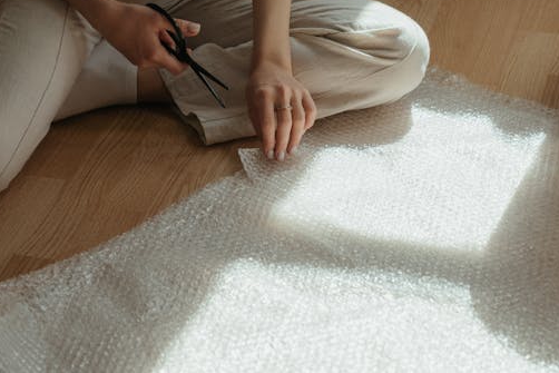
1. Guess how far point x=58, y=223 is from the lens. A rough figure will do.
2.5 meters
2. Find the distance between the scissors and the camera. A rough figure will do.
2.6 meters
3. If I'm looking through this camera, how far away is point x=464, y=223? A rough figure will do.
2.5 meters
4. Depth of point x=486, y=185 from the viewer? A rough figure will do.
2.5 meters
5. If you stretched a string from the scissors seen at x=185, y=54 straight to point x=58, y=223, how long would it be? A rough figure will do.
0.3 meters
